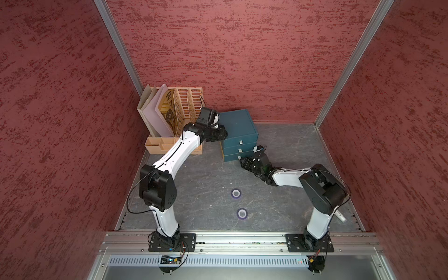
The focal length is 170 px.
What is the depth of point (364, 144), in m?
0.85
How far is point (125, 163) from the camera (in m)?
0.92
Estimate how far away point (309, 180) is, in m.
0.51
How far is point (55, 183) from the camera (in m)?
0.55
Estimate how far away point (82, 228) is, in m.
0.65
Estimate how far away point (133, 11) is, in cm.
74.8
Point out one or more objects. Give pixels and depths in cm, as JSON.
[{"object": "beige cardboard folder", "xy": [148, 93], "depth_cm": 97.5}, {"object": "aluminium base rail", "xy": [211, 243], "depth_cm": 76.9}, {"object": "yellow illustrated book", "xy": [165, 108], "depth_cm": 98.7}, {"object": "white perforated cable duct", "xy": [157, 260], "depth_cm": 71.8}, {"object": "lilac folder", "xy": [148, 110], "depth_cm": 90.1}]
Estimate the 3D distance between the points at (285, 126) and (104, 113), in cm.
107.8
